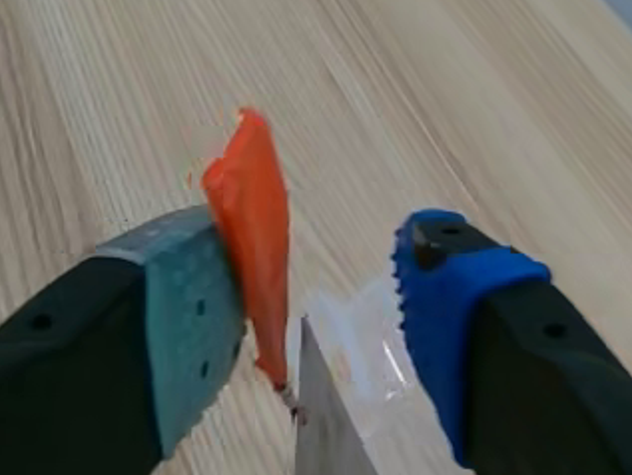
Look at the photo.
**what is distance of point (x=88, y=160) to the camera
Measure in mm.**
I'd say 334 mm.

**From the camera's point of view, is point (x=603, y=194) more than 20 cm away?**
yes

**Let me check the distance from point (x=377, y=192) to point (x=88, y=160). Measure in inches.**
Close to 5.0 in.

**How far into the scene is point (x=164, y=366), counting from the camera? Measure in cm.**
I'd say 10.7 cm.

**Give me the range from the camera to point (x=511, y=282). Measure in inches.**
It's about 3.8 in away.

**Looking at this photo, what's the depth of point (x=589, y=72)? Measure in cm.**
It's about 48.0 cm away.

